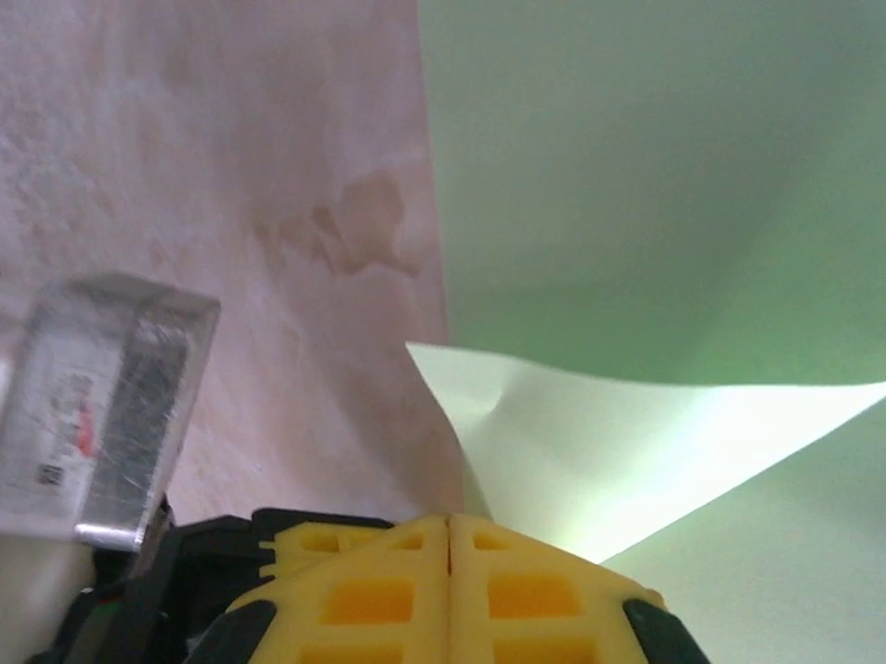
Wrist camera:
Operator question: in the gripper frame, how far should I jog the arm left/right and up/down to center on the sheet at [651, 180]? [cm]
Right: 4 cm, up: 6 cm
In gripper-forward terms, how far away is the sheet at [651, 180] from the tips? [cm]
3 cm
